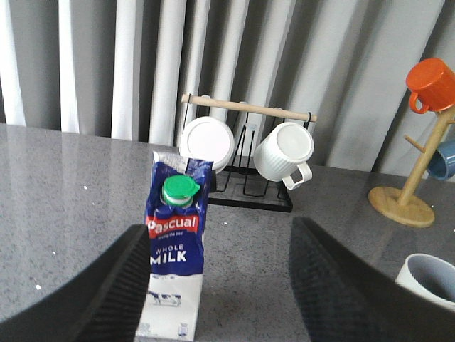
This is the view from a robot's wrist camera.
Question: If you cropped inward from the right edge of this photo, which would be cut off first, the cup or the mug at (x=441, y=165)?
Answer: the mug

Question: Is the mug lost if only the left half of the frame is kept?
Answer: yes

